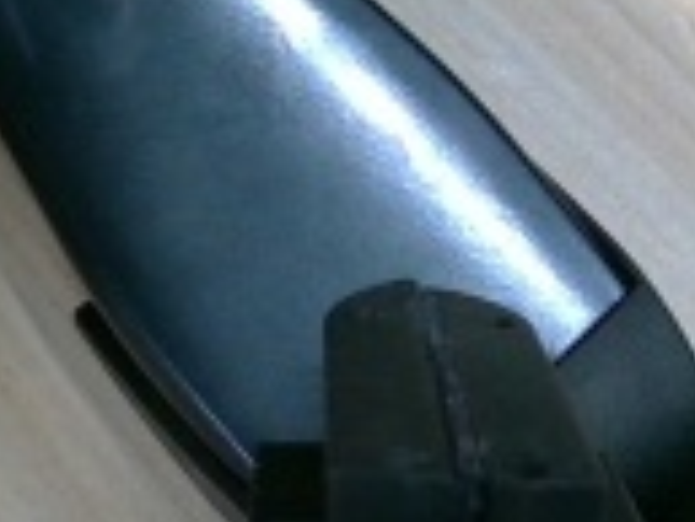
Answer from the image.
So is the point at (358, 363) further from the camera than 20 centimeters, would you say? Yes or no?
no
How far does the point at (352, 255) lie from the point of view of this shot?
12.4 centimeters
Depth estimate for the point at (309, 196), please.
12.7 centimeters
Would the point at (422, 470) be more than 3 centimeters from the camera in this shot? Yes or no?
yes
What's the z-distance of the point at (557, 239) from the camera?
12.4 centimeters
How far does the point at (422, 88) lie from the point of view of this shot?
13.2 centimeters
